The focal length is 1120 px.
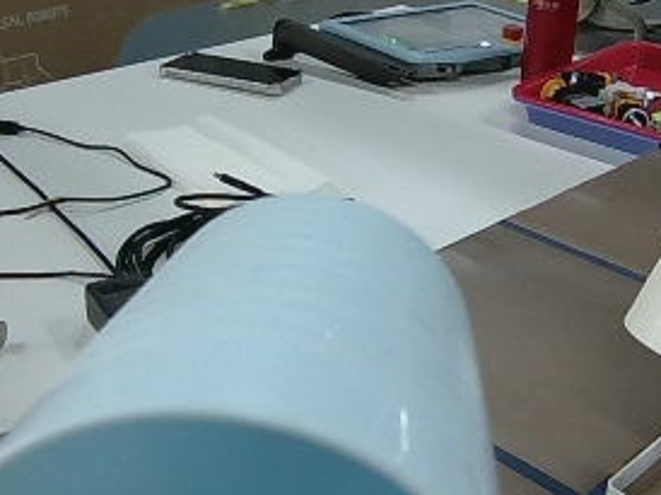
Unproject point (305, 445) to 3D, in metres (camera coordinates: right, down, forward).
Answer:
(-0.004, 0.035, 0.200)

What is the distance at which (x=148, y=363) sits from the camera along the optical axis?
152mm

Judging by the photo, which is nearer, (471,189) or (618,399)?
(618,399)

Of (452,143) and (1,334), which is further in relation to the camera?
(452,143)

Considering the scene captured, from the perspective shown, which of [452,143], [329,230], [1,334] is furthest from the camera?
[452,143]

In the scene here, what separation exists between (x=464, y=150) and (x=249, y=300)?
1044mm

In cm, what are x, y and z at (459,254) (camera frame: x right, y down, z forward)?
(9.4, 0.5, 81.1)

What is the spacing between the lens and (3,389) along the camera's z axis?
776 mm

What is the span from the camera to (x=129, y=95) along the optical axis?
1.293 meters

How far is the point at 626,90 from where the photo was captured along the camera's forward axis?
1.243 m

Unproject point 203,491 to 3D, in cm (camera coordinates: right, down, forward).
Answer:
(-2.1, 4.1, 19.6)

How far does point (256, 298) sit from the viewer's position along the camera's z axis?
0.163 m

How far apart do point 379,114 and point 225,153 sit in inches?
8.40

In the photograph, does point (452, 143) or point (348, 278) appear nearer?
point (348, 278)

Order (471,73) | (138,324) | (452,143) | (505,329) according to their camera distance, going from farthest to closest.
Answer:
1. (471,73)
2. (452,143)
3. (505,329)
4. (138,324)

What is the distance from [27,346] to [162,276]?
0.669 metres

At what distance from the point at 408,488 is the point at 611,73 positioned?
127.4 centimetres

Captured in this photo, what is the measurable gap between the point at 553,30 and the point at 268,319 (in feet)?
3.924

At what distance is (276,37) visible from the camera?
1.443 metres

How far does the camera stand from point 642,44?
1400 mm

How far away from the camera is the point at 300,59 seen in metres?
1.439

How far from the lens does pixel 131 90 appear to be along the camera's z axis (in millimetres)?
1311

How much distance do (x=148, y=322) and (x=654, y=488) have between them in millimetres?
470
